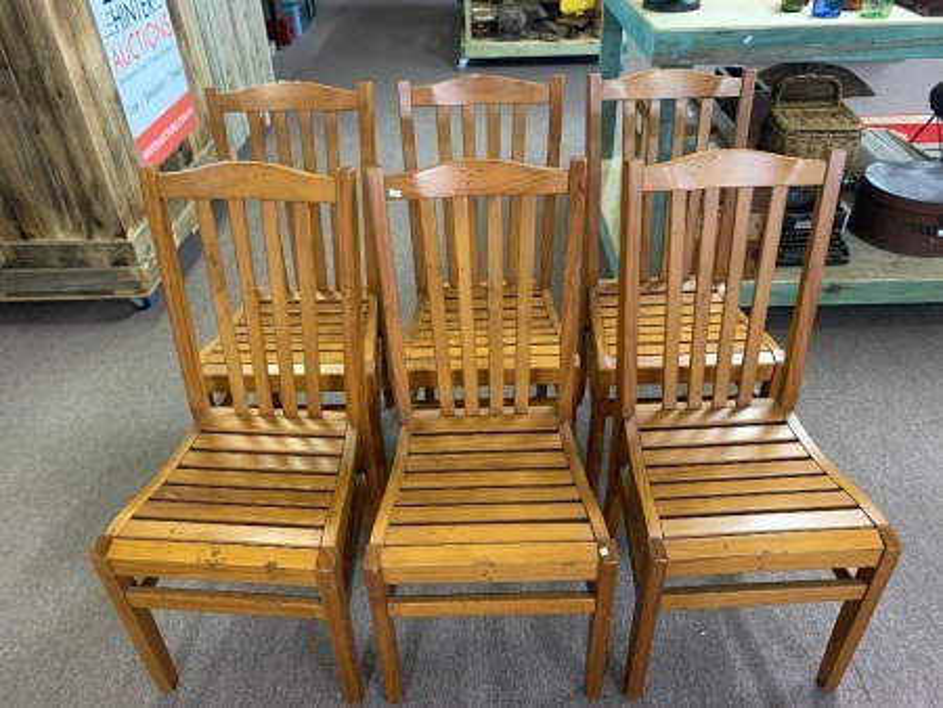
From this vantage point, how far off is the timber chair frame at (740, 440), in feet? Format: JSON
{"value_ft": 6.9}
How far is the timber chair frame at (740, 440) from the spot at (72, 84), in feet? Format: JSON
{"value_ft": 7.5}
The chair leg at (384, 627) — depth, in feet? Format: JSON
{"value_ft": 6.5}
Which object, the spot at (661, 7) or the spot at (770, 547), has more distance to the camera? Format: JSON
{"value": "spot at (661, 7)"}
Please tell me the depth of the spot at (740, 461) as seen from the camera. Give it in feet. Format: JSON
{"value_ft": 6.7}
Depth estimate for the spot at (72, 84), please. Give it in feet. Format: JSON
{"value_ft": 9.9}
